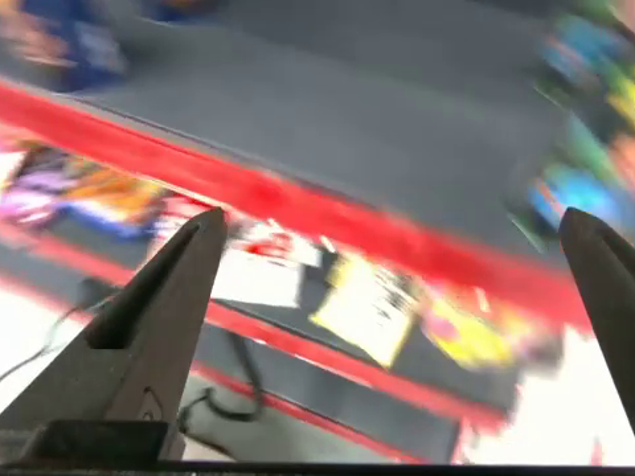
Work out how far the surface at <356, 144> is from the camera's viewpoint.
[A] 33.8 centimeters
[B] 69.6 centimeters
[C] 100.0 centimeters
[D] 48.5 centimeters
[A] 33.8 centimeters
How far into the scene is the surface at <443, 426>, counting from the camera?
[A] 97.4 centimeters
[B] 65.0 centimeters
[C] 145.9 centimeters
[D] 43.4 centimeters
[A] 97.4 centimeters
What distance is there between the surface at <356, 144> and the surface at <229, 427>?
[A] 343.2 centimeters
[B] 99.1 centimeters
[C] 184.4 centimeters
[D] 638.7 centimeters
[B] 99.1 centimeters
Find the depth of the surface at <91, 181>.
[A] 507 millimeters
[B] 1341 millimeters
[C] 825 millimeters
[C] 825 millimeters
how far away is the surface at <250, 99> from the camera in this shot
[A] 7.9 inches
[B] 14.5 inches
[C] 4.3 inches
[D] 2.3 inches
[B] 14.5 inches
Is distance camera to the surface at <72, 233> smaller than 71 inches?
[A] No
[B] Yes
[B] Yes
